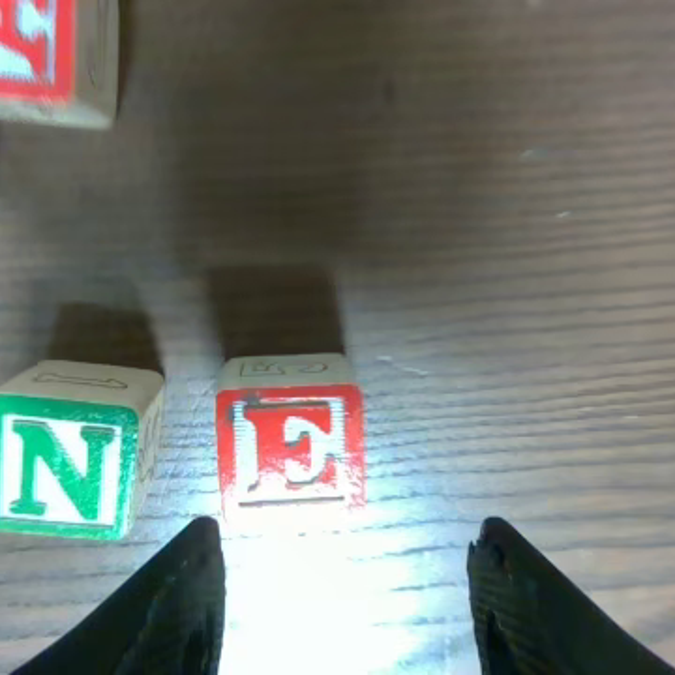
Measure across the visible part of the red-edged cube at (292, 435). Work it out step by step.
True span ≈ 3.0 cm
Endpoints: (218, 439), (363, 432)
Span in pixels = sqrt((363 - 218)^2 + (439 - 432)^2) = 145 px
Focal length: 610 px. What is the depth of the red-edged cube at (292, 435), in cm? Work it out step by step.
Depth = focal length * true span / span in pixels = 610 * 3.0 / 145 = 12.6 cm
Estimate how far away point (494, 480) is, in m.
0.16
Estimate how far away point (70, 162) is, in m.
0.14
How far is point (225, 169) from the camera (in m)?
0.14
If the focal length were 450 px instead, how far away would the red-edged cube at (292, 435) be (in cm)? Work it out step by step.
Depth = focal length * true span / span in pixels = 450 * 3.0 / 145 = 9.3 cm
